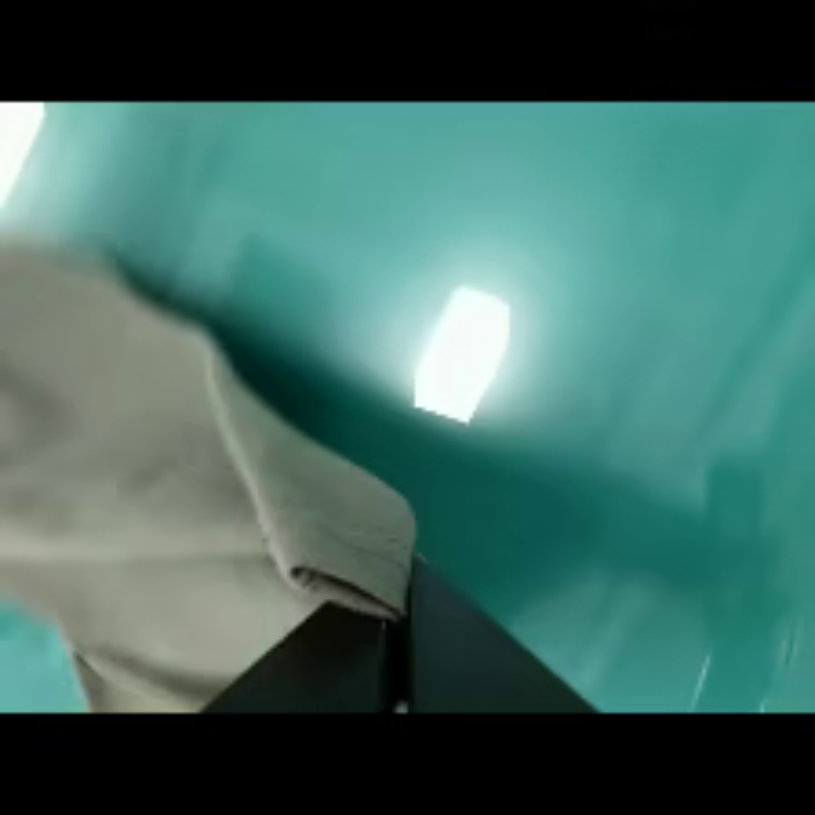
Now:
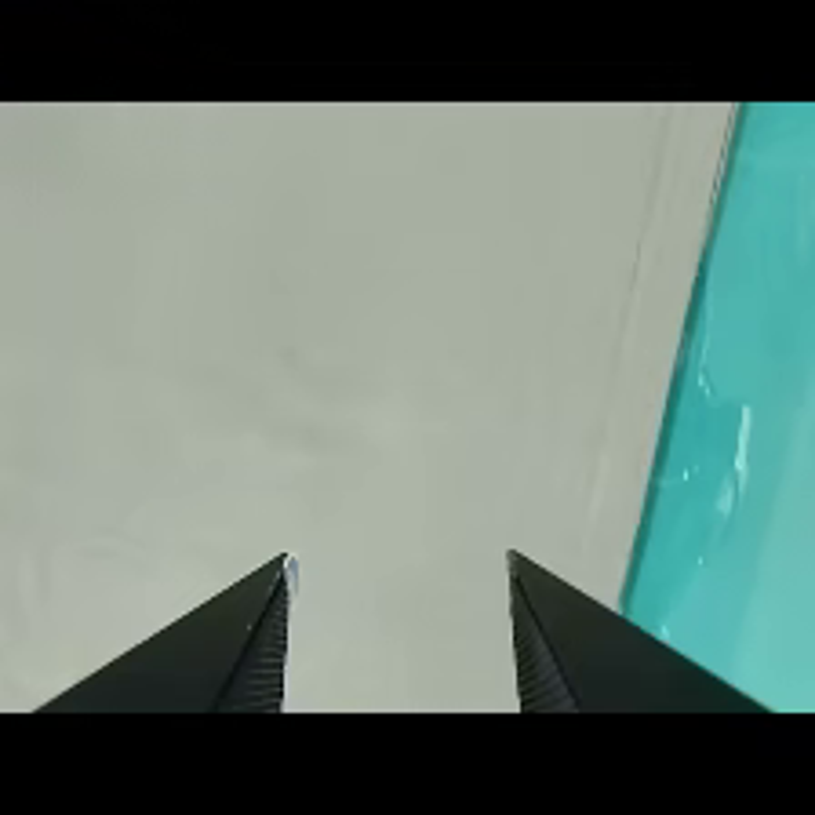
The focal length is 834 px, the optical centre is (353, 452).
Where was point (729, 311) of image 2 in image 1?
out of view
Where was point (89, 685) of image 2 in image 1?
on the gripper
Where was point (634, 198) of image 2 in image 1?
out of view
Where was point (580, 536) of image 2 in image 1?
out of view
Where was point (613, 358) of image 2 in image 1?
out of view
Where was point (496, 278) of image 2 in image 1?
out of view
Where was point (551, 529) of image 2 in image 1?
out of view
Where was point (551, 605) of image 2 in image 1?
on the gripper
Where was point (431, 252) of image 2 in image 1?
out of view
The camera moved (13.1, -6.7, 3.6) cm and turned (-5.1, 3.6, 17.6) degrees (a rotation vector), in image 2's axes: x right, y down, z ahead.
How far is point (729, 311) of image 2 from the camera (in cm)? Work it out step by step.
Same point in image 1: out of view, so can't triangulate
Depth by eye: about 29.7 cm
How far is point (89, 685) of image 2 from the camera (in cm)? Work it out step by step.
Same point in image 1: it moves with the camera, so can't triangulate
Depth by eye: about 11.1 cm
